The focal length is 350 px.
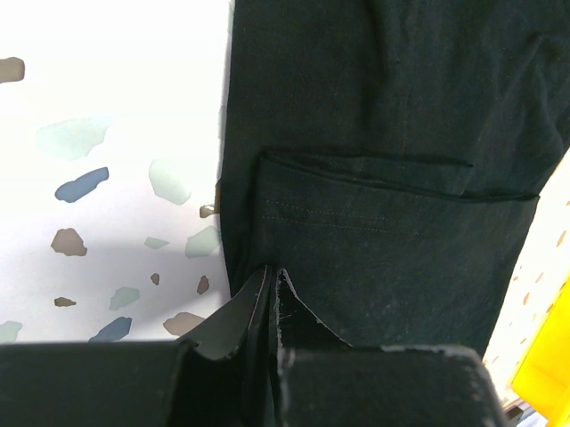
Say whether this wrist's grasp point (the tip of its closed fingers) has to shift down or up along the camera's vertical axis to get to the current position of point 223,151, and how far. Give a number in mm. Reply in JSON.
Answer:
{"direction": "up", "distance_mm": 48}

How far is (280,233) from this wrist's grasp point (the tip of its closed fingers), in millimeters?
17

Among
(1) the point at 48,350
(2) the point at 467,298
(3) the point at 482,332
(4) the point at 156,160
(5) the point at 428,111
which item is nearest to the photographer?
(1) the point at 48,350

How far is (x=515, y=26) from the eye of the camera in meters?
0.17

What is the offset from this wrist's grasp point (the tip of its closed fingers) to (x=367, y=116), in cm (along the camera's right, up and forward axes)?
(4.2, 6.9, 0.5)

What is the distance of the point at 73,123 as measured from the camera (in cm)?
9.8

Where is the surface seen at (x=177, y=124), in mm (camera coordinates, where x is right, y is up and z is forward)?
(-37, 30, 113)

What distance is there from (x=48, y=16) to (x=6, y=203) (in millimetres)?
52

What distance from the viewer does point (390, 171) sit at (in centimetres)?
16.9

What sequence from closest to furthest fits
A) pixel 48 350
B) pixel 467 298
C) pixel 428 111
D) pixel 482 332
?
1. pixel 48 350
2. pixel 428 111
3. pixel 467 298
4. pixel 482 332

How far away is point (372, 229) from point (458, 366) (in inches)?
5.72

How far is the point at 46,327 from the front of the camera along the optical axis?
4.54 inches

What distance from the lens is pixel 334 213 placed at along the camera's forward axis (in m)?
0.16

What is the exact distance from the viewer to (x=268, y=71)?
12.2cm

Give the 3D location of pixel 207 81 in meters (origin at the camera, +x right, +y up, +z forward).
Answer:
(-0.027, 0.044, 0.113)

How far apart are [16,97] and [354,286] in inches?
6.26

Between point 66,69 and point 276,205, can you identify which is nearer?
point 66,69

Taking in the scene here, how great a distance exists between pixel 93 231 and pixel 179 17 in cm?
7.2

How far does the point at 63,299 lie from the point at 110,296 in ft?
0.05

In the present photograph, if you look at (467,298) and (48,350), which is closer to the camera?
(48,350)

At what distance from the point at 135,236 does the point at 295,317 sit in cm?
6.5

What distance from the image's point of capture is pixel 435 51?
0.509ft

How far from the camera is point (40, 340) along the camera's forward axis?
4.56 inches

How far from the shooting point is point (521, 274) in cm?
32.9

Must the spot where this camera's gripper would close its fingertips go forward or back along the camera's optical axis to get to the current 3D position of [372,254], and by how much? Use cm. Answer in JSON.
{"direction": "forward", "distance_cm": 3.5}

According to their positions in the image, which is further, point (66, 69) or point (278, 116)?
point (278, 116)

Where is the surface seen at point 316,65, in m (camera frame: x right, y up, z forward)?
(0.010, 0.057, 0.131)
